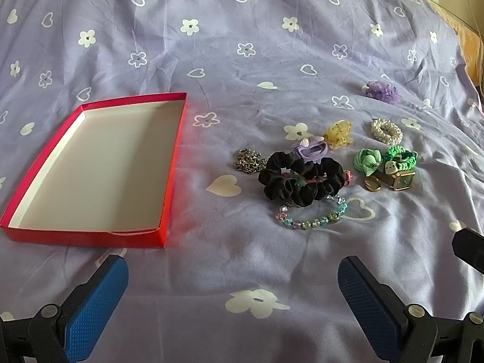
Q1. Taking min over x of the image's centre point and the black scrunchie located at (327, 171), which would be picked, the object or the centre?
[A] the centre
[B] the object
A1. A

Q2. After exchanging the positions of the purple scrunchie located at (386, 92) and the black scrunchie located at (327, 171), would the camera see the black scrunchie located at (327, 171) as the more distant of the two?
[A] yes
[B] no
A2. A

Q3. Once the photo is flipped left to right, which side of the frame holds the black scrunchie located at (327, 171), right or left?
[A] right
[B] left
A3. B

Q4. If someone denied that the black scrunchie located at (327, 171) is farther from the camera than the purple scrunchie located at (386, 92), would they be right or wrong?
[A] wrong
[B] right
A4. B

